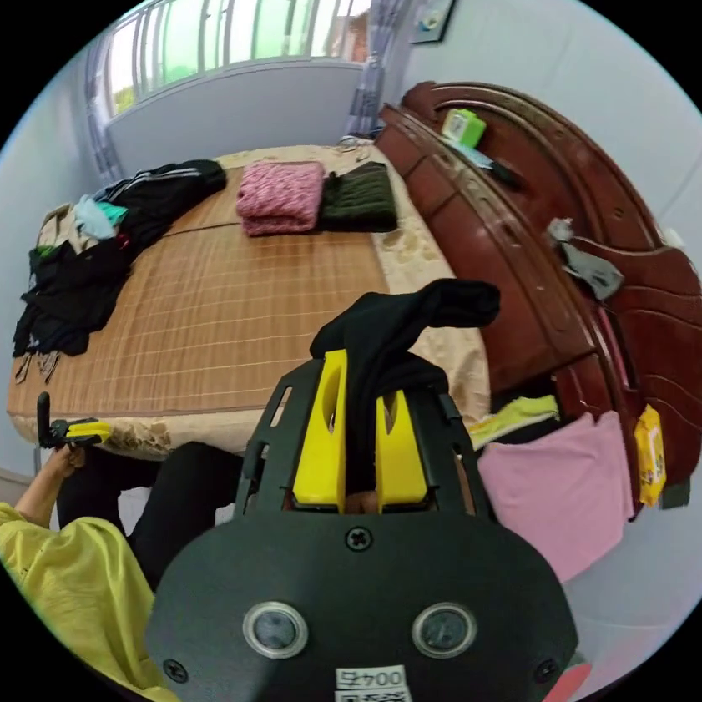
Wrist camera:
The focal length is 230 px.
**From the camera, how far is the spot at column 273, row 518?**
0.047 m.

**Please report the distance between the lens and the spot at column 322, row 547.**
It's 0.041 m away.

**What is the distance between the camera and the spot at column 426, row 542?**
Roughly 0.040 m from the viewpoint.

